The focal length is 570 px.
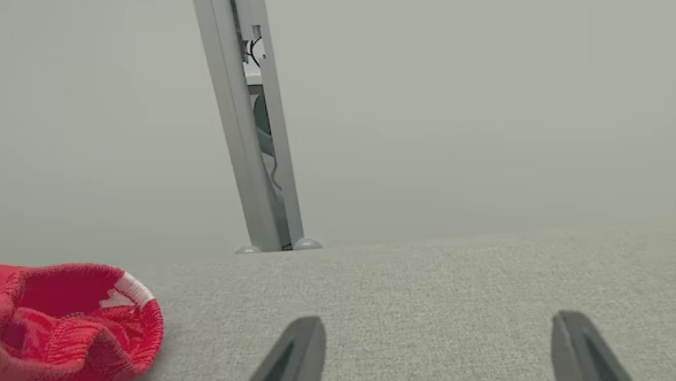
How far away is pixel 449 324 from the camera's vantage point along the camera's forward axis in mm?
312

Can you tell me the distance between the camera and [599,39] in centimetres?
64.5

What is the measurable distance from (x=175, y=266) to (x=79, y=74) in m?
0.350

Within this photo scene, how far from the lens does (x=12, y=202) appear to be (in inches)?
29.44

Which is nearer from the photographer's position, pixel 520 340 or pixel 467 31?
pixel 520 340

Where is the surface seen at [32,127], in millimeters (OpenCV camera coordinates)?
(-341, -66, 718)

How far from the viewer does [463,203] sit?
724 mm

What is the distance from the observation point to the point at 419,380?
0.267 meters

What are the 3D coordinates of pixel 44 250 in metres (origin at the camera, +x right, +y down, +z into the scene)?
(-0.363, 0.079, 0.767)

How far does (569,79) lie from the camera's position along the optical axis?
66.3 cm

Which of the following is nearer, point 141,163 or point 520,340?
point 520,340

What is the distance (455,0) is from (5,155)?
543 mm

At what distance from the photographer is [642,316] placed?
297mm

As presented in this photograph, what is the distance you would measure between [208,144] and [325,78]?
15.9cm

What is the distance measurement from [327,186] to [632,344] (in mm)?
495

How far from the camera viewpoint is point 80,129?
715mm

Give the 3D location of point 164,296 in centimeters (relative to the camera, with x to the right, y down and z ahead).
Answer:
(-11.2, 7.0, 38.7)

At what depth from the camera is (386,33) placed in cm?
66.5

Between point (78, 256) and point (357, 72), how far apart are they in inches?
16.60
